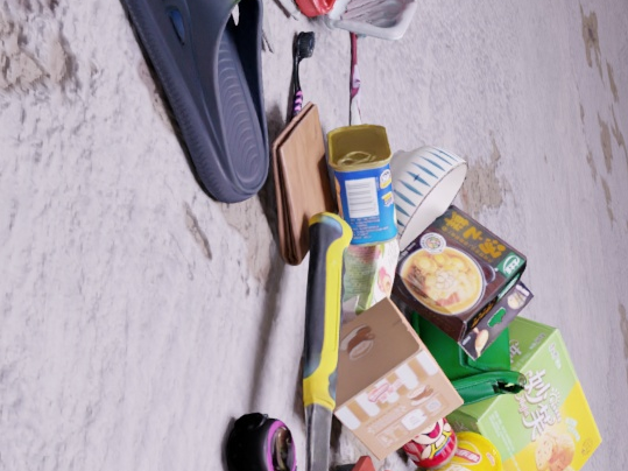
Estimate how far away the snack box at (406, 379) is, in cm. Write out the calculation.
Edge pixels: (342, 325), (417, 435)
True span ~ 11.7 cm
Span in the image = sqrt((417 - 342)**2 + (435 - 325)**2) = 133 px
Focal length ~ 1070 px
Distance = focal length * true span / span in the image = 1070 * 11.7 / 133 = 94.1 cm
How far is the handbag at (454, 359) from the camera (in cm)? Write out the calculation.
Edge pixels: (413, 313), (473, 403)
True span ~ 11.7 cm
Span in the image = sqrt((473 - 413)**2 + (403 - 313)**2) = 108 px
Distance = focal length * true span / span in the image = 1070 * 11.7 / 108 = 115.9 cm
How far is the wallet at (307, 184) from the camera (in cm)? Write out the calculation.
Edge pixels: (290, 120), (302, 262)
True span ~ 12.5 cm
Span in the image = sqrt((302 - 290)**2 + (262 - 120)**2) = 143 px
Distance = focal length * true span / span in the image = 1070 * 12.5 / 143 = 93.5 cm
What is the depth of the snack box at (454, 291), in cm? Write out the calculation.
Edge pixels: (415, 239), (513, 319)
True span ~ 13.2 cm
Span in the image = sqrt((513 - 415)**2 + (319 - 239)**2) = 127 px
Distance = focal length * true span / span in the image = 1070 * 13.2 / 127 = 111.2 cm
